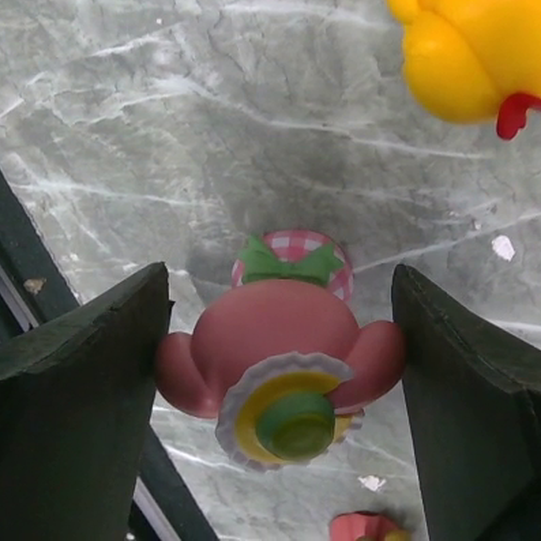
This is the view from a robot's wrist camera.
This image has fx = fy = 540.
the pink toy at (278, 363) measured width (centimeters): 4
